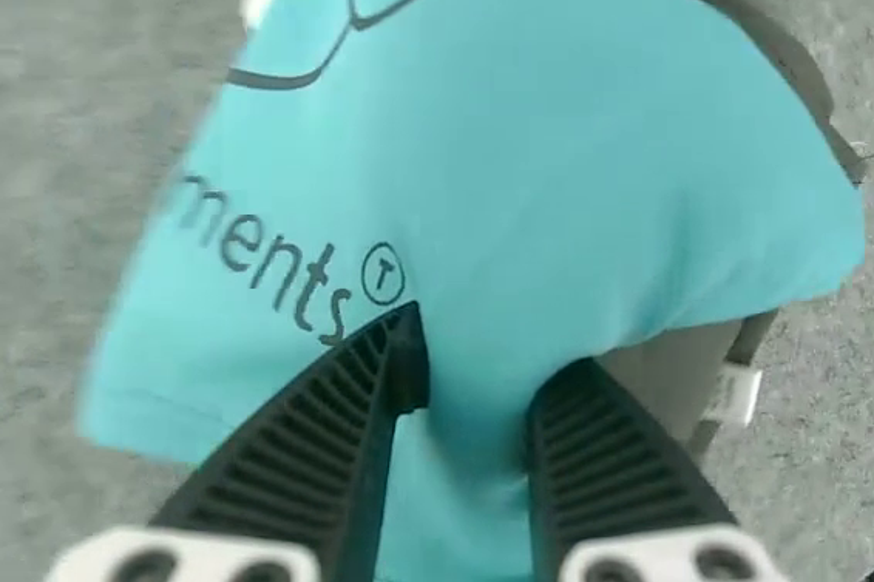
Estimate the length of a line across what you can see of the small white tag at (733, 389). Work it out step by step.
Physical size ≈ 2.5 cm
Opposite edges: (725, 424), (740, 365)
Size in pixels = √((740 − 725)² + (424 − 365)²) = 61 px
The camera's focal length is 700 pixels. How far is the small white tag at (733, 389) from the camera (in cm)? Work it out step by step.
Distance from the camera = focal length × physical size ÷ size in pixels = 700 × 2.5 ÷ 61 = 28.7 cm
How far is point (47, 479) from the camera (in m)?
0.248
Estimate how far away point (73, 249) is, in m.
0.245
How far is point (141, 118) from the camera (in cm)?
24.6
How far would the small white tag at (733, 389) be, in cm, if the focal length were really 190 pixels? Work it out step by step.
Distance from the camera = focal length × physical size ÷ size in pixels = 190 × 2.5 ÷ 61 = 7.8 cm
